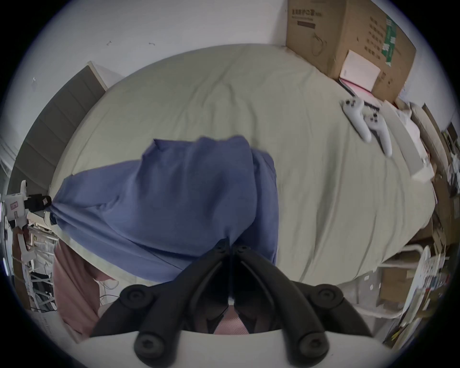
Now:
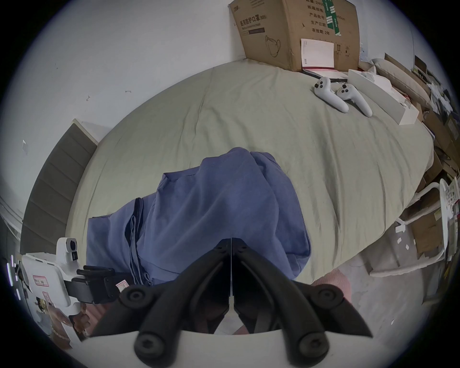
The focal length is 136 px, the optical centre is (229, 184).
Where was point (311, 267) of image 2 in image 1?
hidden
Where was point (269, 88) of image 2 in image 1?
[297, 85]
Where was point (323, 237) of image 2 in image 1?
[292, 265]
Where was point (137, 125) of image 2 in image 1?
[149, 80]
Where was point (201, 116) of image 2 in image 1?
[215, 90]
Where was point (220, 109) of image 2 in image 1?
[238, 89]
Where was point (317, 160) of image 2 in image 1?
[319, 182]
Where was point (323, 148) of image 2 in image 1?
[330, 172]
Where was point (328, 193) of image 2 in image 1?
[316, 222]
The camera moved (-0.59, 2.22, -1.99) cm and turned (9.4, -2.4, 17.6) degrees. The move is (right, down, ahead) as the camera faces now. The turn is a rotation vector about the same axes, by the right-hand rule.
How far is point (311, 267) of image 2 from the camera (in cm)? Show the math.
Match in image 1: hidden, so can't triangulate
Estimated depth ≈ 12.0 cm
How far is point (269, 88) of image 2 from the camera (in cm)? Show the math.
Match in image 1: (297, 85)
Lens distortion: too large to triangulate
Estimated depth ≈ 33.8 cm
